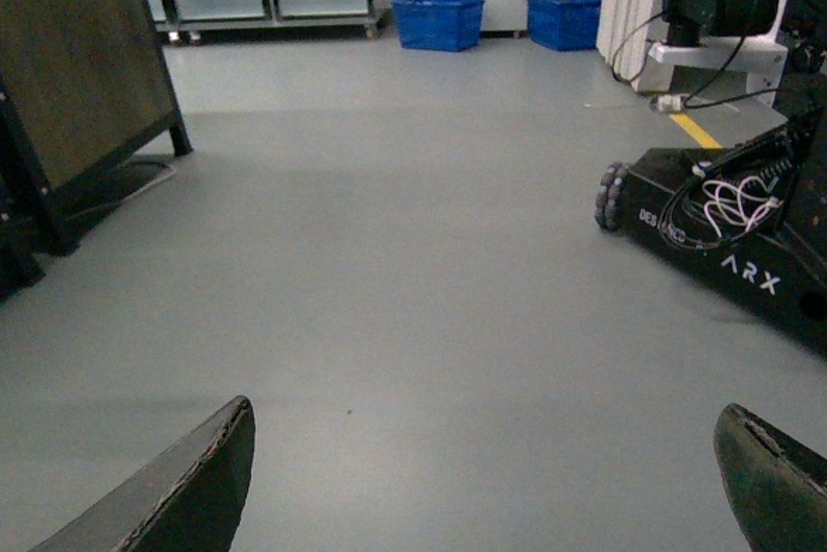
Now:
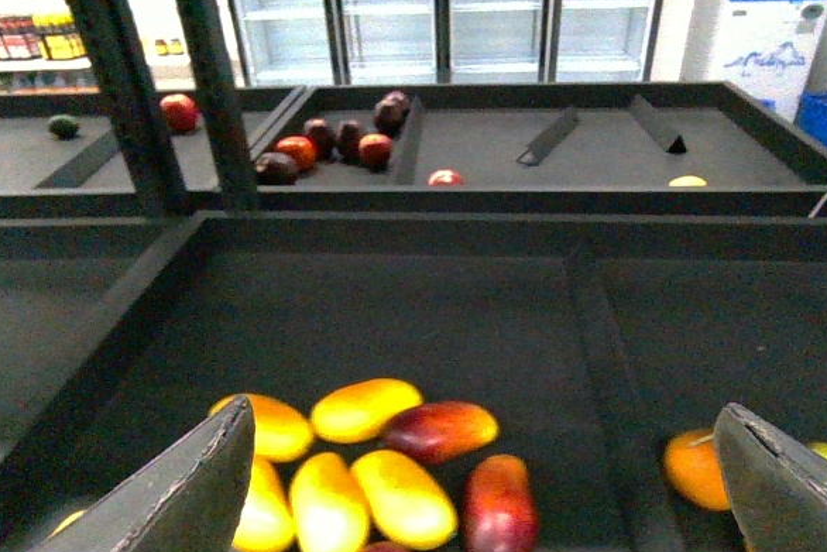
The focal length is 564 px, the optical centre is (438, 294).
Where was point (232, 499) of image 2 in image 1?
on the gripper
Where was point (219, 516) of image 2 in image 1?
on the gripper
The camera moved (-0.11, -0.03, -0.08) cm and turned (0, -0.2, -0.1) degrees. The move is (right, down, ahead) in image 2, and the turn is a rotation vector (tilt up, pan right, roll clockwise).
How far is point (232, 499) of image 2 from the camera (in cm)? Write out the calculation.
In image 1: it moves with the camera, so can't triangulate
Depth ≈ 8.9 cm
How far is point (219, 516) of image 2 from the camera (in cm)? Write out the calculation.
In image 1: it moves with the camera, so can't triangulate
Depth ≈ 8.5 cm
